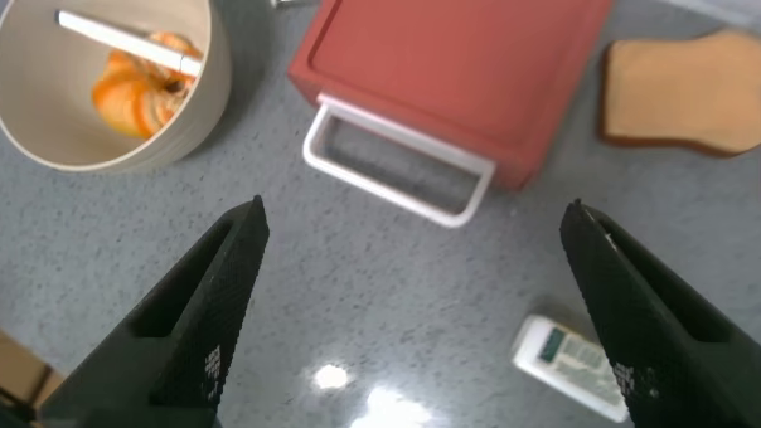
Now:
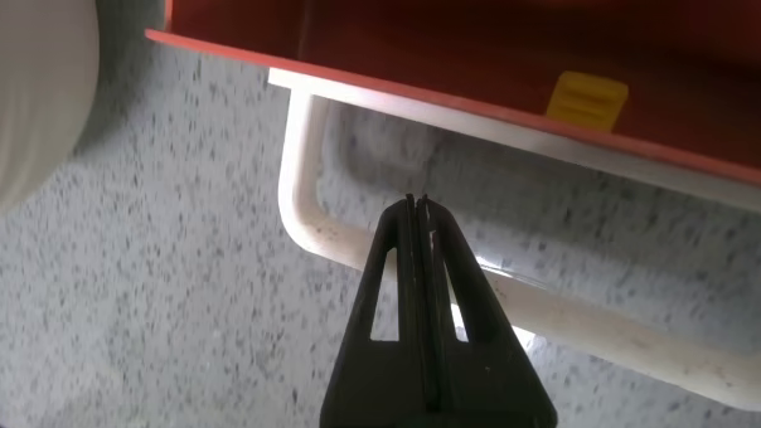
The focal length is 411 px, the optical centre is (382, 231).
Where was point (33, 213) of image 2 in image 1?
[127, 187]
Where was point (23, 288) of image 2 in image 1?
[93, 230]
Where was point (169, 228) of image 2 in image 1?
[212, 204]
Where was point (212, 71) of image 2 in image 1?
[262, 138]
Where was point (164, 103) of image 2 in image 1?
[233, 146]
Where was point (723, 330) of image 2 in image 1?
[448, 269]
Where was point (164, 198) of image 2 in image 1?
[215, 189]
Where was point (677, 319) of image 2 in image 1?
[433, 263]
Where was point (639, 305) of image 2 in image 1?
[419, 257]
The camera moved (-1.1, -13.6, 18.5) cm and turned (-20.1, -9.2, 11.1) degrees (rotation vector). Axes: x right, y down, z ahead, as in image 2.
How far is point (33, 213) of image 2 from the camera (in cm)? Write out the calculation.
In image 1: (127, 187)
Lens distortion: small
Corrected for the turn = (127, 187) rotated by (20.1, 9.2, -11.1) degrees = (178, 87)
Parallax in x = 178 - 33 = 145 px
Pixels from centre = 178 - 382 = -204 px
Depth = (focal length * move right - pixels from centre * move ahead) / parallax = (411 * (-1.1) - (-204) * 18.5) / 145 = (-452.1 - (-3774)) / 145 = 3321.9 / 145 = 22.9 cm
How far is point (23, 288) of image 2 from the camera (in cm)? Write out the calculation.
In image 1: (93, 230)
Lens distortion: small
Corrected for the turn = (93, 230) rotated by (20.1, 9.2, -11.1) degrees = (165, 136)
Parallax in y = 136 - 288 = -152 px
Pixels from centre = 136 - 231 = -95 px
Depth = (focal length * move down - pixels from centre * move ahead) / parallax = (411 * (-13.6) - (-95) * 18.5) / (-152) = (-5589.6 - (-1757.5)) / (-152) = -3832.1 / (-152) = 25.2 cm
